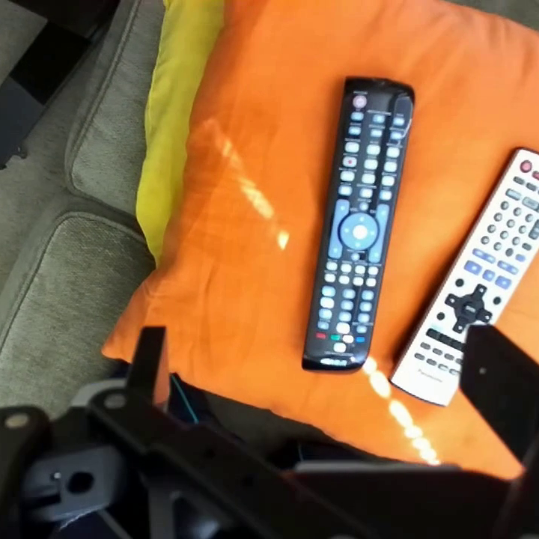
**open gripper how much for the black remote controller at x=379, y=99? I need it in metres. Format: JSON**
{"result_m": 0.045}

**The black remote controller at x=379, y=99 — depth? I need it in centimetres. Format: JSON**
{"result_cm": 35.9}

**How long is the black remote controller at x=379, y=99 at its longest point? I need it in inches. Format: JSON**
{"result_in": 8.1}

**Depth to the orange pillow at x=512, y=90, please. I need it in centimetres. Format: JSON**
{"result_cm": 38.6}

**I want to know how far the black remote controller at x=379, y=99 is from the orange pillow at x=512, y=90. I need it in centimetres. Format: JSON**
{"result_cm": 10.6}

